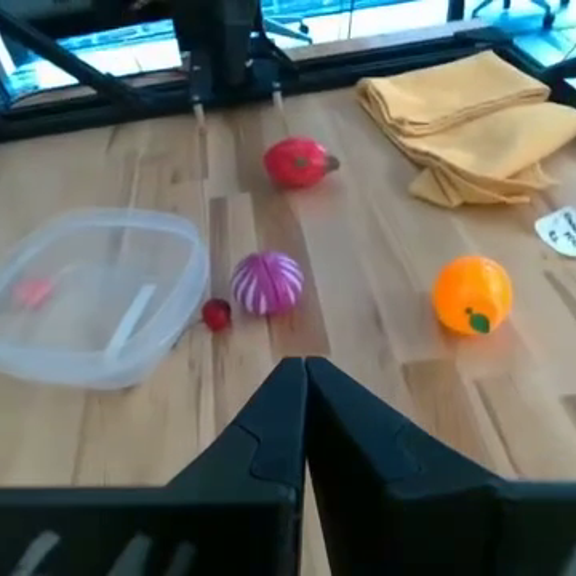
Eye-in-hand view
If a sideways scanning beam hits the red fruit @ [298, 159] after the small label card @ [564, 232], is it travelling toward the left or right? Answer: left
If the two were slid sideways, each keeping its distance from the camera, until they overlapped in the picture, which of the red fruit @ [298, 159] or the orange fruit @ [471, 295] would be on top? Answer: the orange fruit
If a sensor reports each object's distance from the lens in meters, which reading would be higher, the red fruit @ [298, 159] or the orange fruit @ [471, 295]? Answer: the red fruit
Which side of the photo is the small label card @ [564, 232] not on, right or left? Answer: left
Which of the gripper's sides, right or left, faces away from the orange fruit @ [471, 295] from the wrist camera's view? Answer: left
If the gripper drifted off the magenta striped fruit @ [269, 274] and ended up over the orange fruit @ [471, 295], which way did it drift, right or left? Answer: right
